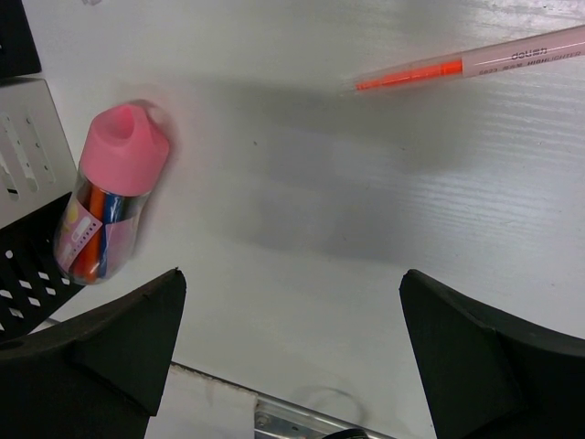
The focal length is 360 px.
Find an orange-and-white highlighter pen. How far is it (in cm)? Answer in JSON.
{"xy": [561, 45], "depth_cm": 13.6}
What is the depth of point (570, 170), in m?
0.160
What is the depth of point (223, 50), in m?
0.180
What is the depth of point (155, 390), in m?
0.117
